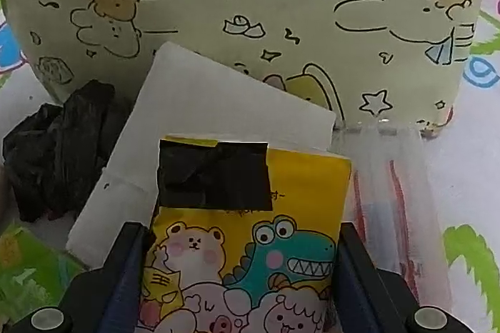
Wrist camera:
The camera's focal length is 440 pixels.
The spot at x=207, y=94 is 5 cm above the table.
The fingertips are 4 cm off the table.
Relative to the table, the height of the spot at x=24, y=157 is 3 cm.
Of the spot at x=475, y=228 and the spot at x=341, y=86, the spot at x=475, y=228 is lower.
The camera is 15 cm above the table.
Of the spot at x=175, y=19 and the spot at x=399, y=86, the spot at x=175, y=19 is higher.
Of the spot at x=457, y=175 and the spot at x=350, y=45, the spot at x=350, y=45 is higher.
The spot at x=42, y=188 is 2 cm above the table.
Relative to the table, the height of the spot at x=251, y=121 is 5 cm.
